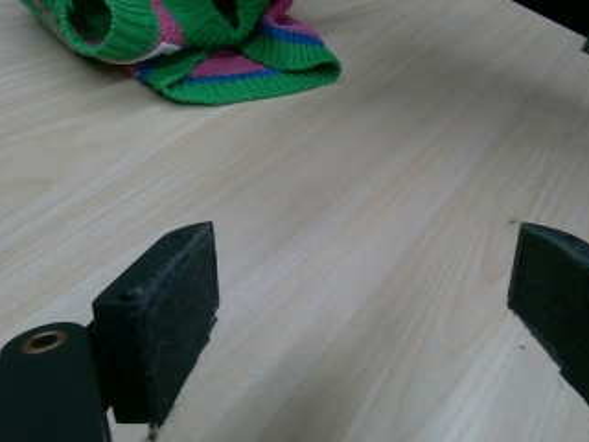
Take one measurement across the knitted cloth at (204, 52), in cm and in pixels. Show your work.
Physical size ≈ 13.4 cm
Opposite edges: (78, 52), (330, 52)
Size in pixels = 330 - 78 = 252 px
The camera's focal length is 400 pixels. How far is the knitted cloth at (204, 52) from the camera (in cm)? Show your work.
Depth = focal length * physical size / size in pixels = 400 * 13.4 / 252 = 21.3 cm
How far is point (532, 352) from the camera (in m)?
0.163
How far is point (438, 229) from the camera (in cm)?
19.5
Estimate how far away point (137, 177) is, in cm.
17.5
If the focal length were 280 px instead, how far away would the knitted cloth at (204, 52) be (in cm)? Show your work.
Depth = focal length * physical size / size in pixels = 280 * 13.4 / 252 = 14.9 cm
